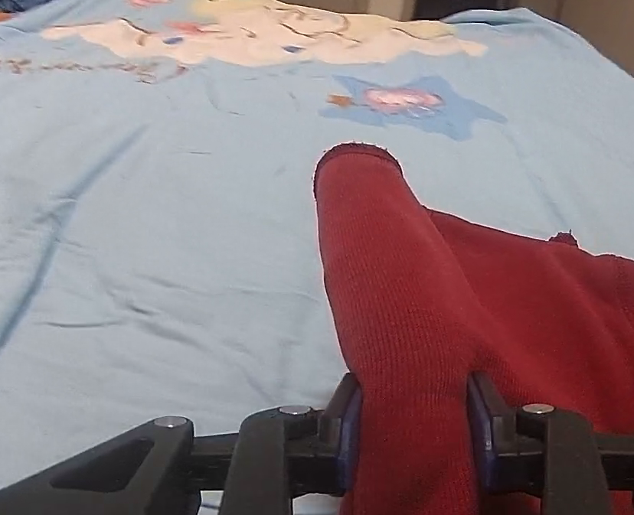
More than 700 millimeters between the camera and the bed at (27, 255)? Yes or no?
no
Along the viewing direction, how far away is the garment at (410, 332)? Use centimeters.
It's 15.2 centimeters away.
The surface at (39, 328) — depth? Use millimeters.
I'd estimate 347 millimeters.
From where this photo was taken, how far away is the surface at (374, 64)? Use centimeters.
Estimated at 100.6 centimeters.
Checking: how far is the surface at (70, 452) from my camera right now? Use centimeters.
Depth: 26.9 centimeters.
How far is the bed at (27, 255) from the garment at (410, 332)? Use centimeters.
Roughly 34.9 centimeters in a straight line.
